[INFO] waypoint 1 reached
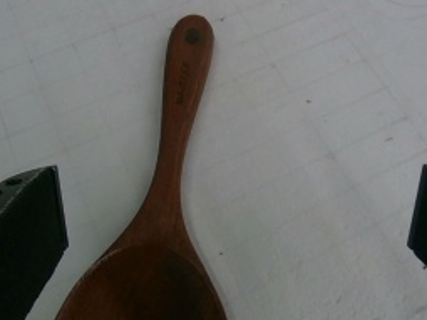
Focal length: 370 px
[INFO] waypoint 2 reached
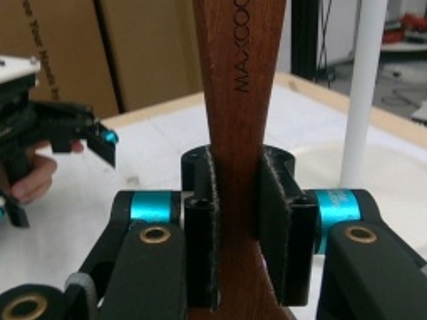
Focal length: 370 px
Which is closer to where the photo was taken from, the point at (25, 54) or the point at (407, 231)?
point at (407, 231)
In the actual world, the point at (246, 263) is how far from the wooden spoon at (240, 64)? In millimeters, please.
52
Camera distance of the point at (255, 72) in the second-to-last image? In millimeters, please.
195
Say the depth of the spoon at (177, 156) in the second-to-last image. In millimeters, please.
165
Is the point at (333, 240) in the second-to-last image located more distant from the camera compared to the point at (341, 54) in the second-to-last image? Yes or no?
no
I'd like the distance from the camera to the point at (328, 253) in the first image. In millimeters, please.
163
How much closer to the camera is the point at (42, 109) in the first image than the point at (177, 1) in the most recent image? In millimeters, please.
1584
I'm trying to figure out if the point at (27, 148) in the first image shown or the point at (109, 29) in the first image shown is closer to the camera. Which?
point at (27, 148) in the first image shown
